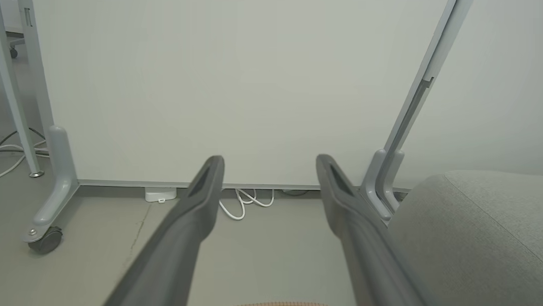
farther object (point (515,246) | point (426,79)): point (426,79)
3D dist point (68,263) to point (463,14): 118.0 centimeters
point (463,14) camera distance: 63.0 centimeters
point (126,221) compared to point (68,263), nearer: point (68,263)
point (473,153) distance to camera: 91.5 centimeters
